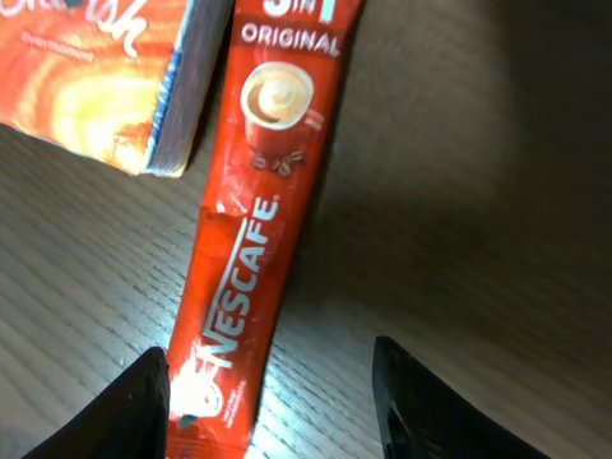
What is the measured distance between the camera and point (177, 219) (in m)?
0.119

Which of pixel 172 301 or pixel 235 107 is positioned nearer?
pixel 235 107

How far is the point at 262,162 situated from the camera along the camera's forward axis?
0.101 m

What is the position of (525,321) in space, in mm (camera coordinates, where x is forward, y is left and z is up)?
(112, -56, -24)

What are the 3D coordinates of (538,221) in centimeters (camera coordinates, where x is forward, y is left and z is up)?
(11.0, -5.8, 0.2)

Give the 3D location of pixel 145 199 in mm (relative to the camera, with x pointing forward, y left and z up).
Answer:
(119, 48, 9)

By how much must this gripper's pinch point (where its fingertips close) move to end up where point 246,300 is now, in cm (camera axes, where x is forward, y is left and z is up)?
(1.3, 0.5, 1.6)

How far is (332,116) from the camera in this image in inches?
4.41

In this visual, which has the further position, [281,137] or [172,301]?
[172,301]

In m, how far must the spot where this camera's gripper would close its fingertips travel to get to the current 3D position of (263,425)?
0.037

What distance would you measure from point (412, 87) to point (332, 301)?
0.060 meters

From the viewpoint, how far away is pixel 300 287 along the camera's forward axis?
0.117 meters

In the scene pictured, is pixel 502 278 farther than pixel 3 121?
Yes

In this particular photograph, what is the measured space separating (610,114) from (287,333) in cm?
9.7

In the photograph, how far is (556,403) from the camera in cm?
11.3

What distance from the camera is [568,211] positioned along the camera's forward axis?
10.9 cm

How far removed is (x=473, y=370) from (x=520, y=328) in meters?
0.016

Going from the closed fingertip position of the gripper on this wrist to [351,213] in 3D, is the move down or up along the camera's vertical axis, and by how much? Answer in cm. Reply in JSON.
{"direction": "up", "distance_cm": 3.9}

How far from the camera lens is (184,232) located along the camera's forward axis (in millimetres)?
119

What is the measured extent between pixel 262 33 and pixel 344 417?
4.11 inches

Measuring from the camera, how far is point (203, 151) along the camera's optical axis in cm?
11.6

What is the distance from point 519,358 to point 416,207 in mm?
47

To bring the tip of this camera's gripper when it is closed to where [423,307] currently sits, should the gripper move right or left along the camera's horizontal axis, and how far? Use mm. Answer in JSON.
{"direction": "right", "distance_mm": 42}

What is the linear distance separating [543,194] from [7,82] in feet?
0.436

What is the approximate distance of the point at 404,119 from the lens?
110 mm
